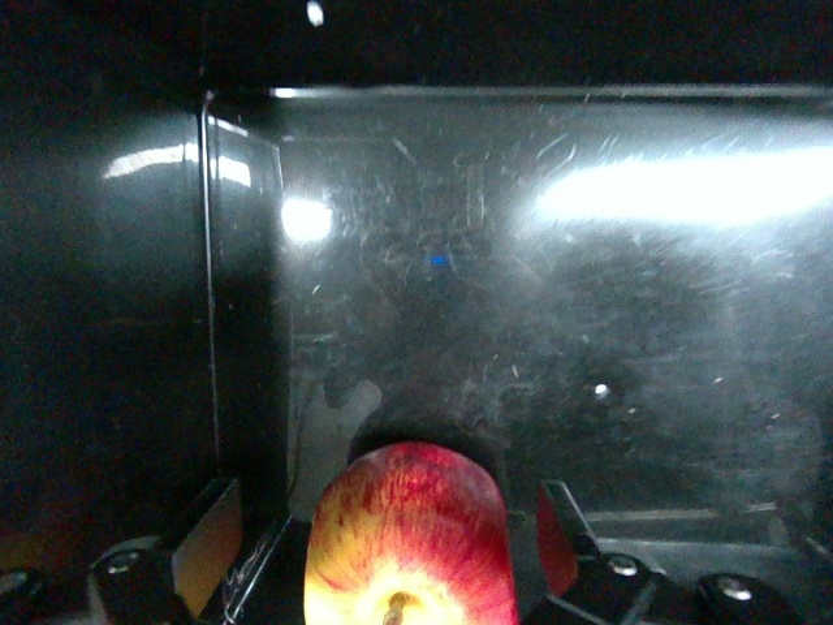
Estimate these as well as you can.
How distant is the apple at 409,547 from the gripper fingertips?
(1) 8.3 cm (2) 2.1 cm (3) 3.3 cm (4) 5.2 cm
3
